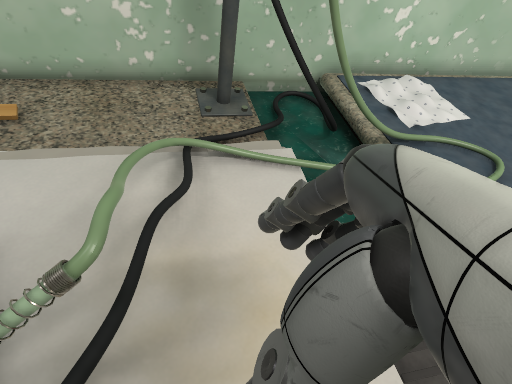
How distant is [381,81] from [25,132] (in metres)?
0.64

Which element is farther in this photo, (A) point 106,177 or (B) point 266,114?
(B) point 266,114

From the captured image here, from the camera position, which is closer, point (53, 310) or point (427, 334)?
point (427, 334)

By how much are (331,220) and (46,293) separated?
16.0cm

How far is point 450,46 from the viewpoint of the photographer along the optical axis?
769 mm

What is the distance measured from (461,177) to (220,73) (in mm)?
553

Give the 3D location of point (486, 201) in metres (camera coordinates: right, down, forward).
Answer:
(0.046, 0.002, 0.071)

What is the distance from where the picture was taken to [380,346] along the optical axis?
8.2 cm

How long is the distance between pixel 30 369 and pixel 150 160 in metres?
0.27

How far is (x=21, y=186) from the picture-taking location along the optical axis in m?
0.41

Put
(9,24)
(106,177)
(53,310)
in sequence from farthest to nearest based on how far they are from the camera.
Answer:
1. (9,24)
2. (106,177)
3. (53,310)

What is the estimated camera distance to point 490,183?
8.0 cm

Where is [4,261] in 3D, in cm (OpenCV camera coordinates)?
(-24.0, 6.6, 34.0)

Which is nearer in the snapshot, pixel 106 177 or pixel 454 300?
pixel 454 300

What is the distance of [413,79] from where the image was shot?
0.73 m

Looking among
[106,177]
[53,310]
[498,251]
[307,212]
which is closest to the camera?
[498,251]

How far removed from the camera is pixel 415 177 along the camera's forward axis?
92mm

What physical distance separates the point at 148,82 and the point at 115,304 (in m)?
0.52

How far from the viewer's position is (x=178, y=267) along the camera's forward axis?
360 millimetres

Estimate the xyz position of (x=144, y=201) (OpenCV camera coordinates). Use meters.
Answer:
(-0.131, 0.011, 0.418)

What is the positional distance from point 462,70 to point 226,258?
76.4 cm

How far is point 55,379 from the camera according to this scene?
27.5 centimetres

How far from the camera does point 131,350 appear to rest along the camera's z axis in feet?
0.98
